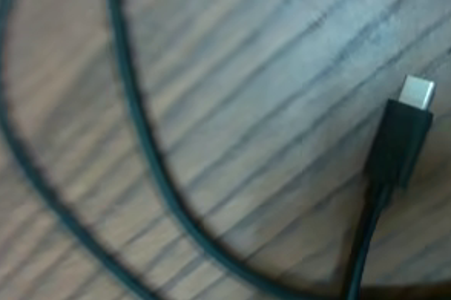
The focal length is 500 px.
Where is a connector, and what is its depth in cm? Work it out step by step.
Location: (405, 120)
Endpoints: (383, 185), (421, 78)
Apparent span = sqrt((421 - 383)**2 + (185 - 78)**2) = 114 px
Real span ~ 2.9 cm
Depth = focal length * real span / apparent span = 500 * 2.9 / 114 = 12.7 cm
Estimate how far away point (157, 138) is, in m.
0.14
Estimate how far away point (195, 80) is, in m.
0.14
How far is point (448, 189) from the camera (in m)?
0.13
